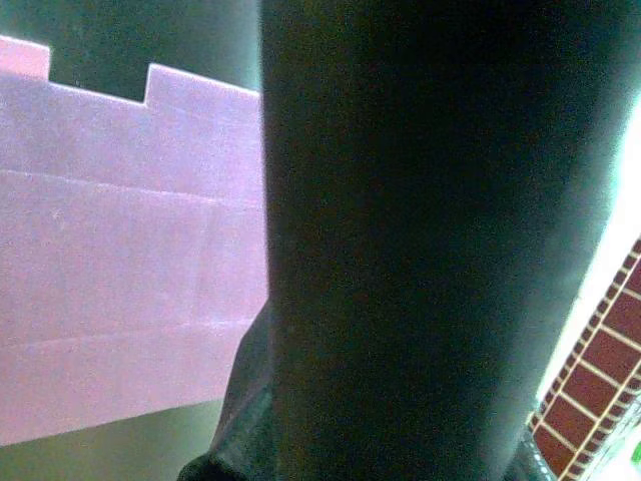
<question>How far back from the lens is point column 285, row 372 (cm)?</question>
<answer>6.5 cm.</answer>
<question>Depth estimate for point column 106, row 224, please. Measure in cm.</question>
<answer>36.8 cm.</answer>
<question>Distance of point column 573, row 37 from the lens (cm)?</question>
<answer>4.3 cm.</answer>
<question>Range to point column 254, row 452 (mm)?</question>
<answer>62 mm.</answer>
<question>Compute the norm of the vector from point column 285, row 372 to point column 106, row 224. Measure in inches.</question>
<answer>14.1 in.</answer>
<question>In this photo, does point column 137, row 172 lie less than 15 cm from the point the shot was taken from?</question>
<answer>No.</answer>
